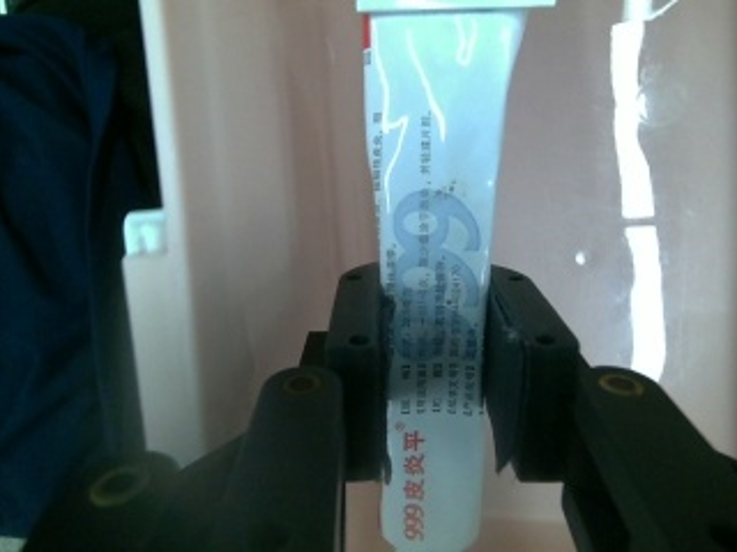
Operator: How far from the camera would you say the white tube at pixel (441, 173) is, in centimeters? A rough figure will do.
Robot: 8 cm
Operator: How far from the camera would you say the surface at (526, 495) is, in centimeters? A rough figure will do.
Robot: 20 cm
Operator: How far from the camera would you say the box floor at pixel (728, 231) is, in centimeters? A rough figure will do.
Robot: 16 cm
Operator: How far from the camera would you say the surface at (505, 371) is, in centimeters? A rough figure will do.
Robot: 8 cm
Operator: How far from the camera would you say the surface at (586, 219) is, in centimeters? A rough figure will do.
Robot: 18 cm
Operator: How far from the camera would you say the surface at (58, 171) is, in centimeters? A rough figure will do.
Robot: 27 cm
